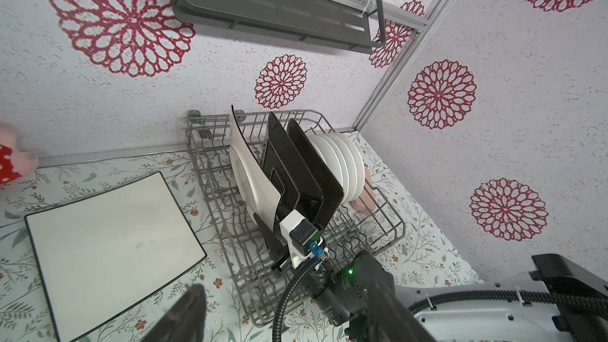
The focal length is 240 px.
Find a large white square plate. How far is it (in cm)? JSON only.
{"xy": [115, 244], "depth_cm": 42.6}
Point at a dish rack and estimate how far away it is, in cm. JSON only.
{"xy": [356, 231], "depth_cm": 64.5}
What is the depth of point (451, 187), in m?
0.799
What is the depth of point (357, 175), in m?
0.566
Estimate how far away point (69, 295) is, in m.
0.363
